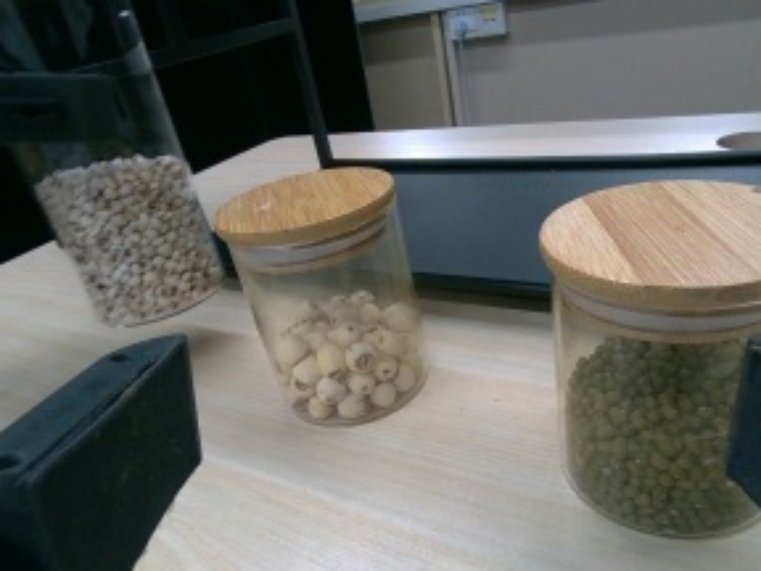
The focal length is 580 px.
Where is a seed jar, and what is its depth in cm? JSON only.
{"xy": [59, 51], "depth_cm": 22.8}
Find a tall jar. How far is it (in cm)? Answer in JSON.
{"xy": [310, 233], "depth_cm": 19.1}
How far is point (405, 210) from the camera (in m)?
0.436
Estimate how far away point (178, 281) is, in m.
0.285
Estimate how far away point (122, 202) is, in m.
0.262
